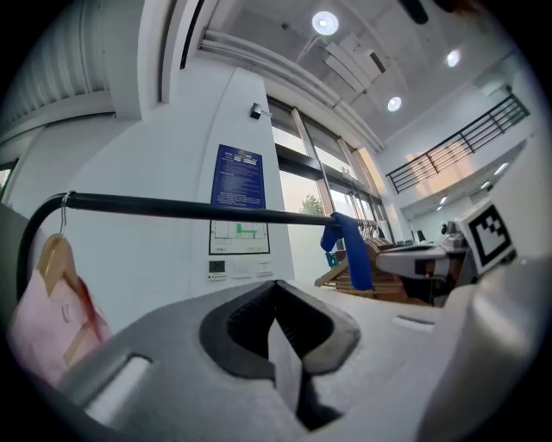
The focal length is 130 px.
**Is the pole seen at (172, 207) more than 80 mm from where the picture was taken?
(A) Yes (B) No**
(A) Yes

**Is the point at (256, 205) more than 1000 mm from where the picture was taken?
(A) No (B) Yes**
(A) No

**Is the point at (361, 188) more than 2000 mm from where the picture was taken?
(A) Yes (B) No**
(A) Yes

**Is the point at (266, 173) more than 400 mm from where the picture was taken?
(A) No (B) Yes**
(B) Yes

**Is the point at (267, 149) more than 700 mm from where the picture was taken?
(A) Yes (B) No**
(A) Yes

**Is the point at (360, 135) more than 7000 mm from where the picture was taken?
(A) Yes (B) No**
(B) No

